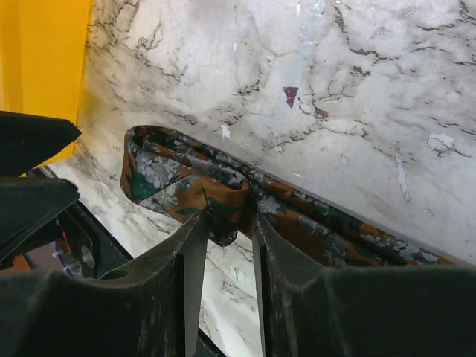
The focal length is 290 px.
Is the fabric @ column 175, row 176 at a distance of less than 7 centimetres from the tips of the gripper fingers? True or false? true
